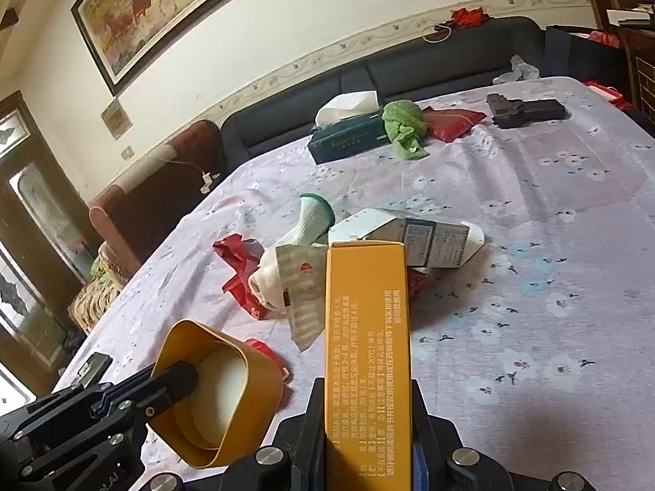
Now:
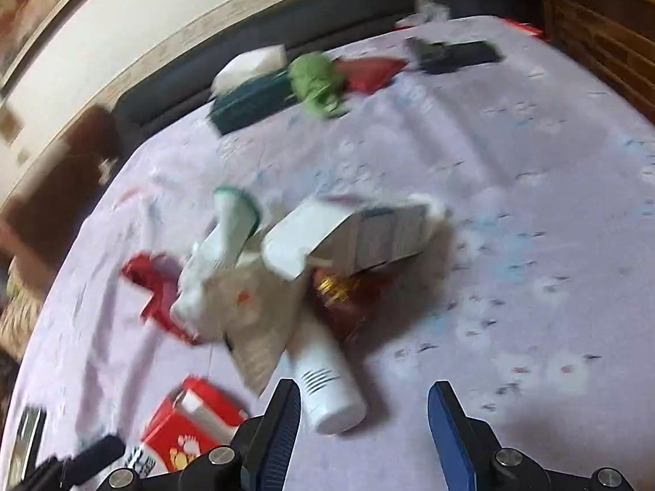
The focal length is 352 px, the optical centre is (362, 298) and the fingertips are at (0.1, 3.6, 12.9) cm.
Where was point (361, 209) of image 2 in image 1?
[408, 217]
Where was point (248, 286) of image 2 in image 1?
[311, 261]
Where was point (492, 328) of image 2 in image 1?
[503, 329]
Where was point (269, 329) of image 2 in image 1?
[319, 296]
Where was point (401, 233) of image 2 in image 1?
[440, 244]
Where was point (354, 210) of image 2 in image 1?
[401, 216]
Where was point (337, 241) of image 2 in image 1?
[382, 236]
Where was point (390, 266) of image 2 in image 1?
[429, 271]
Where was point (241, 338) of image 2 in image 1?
[296, 298]
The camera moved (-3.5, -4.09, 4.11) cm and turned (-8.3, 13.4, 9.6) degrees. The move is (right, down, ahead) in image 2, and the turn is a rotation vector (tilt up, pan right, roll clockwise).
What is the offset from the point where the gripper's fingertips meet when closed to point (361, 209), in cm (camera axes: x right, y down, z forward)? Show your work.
Same point in image 1: (408, 217)
Lens distortion: small
Without the rotation = (408, 217) rotated by (8.3, -13.4, -9.6) degrees = (306, 161)
Shift in x = 306 − 361 = -55 px
Pixels from centre = 306 − 362 = -56 px
Depth = (focal length × move right − pixels from centre × move ahead) ÷ shift = (352 × (-3.5) − (-56) × 4.11) ÷ (-55) = (-1232 − (-230.16)) ÷ (-55) = -1001.84 ÷ (-55) = 18.2 cm
Right of the camera = (x − centre x) × depth ÷ focal length = (361 − 362) × 18.2 ÷ 352 = -0.1 cm
Down from the camera = (y − centre y) × depth ÷ focal length = (209 − 298) × 18.2 ÷ 352 = -4.6 cm
Offset = (right, down, depth) − fingertips = (-0.1, -4.6, 18.2) − (0.1, 3.6, 12.9) = (-0.2, -8.2, 5.3) cm
Between the fingers? no
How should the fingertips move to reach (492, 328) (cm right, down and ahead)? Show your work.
Same point in image 1: (503, 329)
Lens distortion: small
Without the rotation = (503, 329) rotated by (8.3, -13.4, -9.6) degrees = (413, 262)
Shift in x = 413 − 492 = -79 px
Pixels from centre = 413 − 362 = 51 px
Depth = (focal length × move right − pixels from centre × move ahead) ÷ shift = (352 × (-3.5) − 51 × 4.11) ÷ (-79) = (-1232 − 209.61) ÷ (-79) = -1441.61 ÷ (-79) = 18.2 cm
Right of the camera ≈ 7.1 cm
Down from the camera ≈ 1.6 cm
Offset = (right, down, depth) − fingertips = (7.1, 1.6, 18.2) − (0.1, 3.6, 12.9) = (7.0, -2.0, 5.3) cm
Between the fingers? no
